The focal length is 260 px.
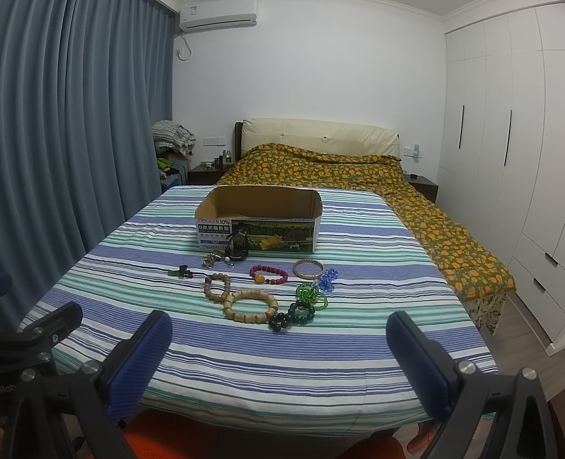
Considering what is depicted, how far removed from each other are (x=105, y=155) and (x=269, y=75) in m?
1.815

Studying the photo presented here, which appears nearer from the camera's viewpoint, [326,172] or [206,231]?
[206,231]

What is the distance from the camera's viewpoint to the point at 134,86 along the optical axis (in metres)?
1.620

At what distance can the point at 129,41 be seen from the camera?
4.541 feet

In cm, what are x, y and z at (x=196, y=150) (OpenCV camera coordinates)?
(-99.2, -91.4, 279.3)

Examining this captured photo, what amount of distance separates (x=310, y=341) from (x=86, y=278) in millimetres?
492

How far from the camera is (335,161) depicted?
8.034 ft

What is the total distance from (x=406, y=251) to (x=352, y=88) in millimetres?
2437

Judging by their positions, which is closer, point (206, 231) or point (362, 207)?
point (206, 231)

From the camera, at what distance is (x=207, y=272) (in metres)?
0.518

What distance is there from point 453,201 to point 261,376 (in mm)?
2848

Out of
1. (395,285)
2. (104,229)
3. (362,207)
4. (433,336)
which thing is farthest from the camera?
(104,229)

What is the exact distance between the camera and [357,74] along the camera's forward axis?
2350mm

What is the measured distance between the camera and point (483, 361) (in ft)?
0.922

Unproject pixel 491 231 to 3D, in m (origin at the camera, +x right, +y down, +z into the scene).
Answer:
(1.823, 0.005, 1.712)

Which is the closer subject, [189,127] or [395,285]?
[395,285]

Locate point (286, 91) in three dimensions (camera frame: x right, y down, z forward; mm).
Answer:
(44, -1456, 2467)

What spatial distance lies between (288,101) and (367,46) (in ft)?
3.726

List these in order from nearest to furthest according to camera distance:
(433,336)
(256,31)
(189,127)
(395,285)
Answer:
(433,336) → (395,285) → (256,31) → (189,127)

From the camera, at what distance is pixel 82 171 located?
4.270 feet

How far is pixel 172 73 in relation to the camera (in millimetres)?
2375

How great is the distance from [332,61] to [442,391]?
2.951 metres

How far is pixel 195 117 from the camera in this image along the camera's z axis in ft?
8.591
